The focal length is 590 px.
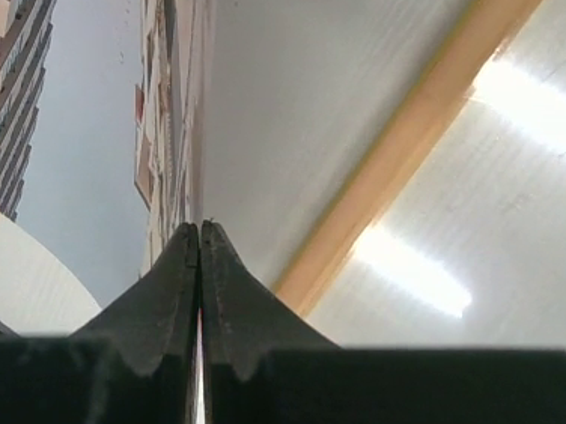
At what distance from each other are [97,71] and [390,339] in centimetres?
18.2

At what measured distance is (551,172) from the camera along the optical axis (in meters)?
0.247

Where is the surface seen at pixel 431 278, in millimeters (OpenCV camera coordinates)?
(64, 29, 274)

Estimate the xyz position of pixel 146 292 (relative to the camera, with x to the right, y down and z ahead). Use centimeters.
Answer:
(-2.3, 1.3, 9.7)

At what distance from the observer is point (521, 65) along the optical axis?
236 mm

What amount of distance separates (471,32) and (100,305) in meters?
0.227

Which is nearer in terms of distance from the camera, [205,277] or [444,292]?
[205,277]

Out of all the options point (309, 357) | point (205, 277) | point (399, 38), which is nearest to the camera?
point (309, 357)

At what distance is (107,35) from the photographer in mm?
236

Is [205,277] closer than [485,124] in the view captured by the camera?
Yes

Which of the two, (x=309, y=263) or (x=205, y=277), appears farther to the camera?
(x=309, y=263)

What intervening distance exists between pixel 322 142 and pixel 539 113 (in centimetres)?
8.5

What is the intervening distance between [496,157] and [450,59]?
0.044m

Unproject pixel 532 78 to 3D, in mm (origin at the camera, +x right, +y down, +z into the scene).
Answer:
(94, -52, 236)

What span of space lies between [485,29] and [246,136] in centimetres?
10.8

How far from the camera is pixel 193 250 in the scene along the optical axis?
12.2 centimetres

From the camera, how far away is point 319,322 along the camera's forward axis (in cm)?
29.6

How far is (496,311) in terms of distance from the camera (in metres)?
0.273

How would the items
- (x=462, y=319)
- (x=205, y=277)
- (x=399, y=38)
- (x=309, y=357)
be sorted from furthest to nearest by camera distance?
(x=462, y=319) → (x=399, y=38) → (x=205, y=277) → (x=309, y=357)

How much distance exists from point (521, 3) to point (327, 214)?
0.114 meters

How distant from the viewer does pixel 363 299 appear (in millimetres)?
285

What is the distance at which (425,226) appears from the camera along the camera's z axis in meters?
0.266

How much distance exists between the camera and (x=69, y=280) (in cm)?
32.1
